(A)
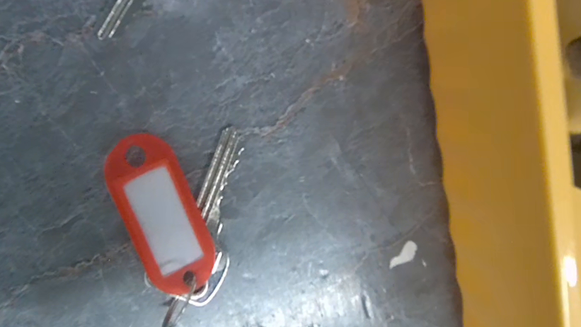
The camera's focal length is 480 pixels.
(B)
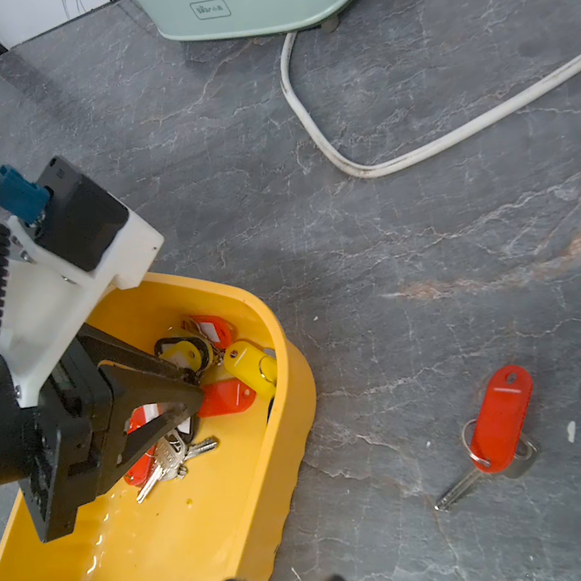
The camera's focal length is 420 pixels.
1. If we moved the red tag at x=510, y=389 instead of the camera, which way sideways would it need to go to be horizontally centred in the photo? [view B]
left
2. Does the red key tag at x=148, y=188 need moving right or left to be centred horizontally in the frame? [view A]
right
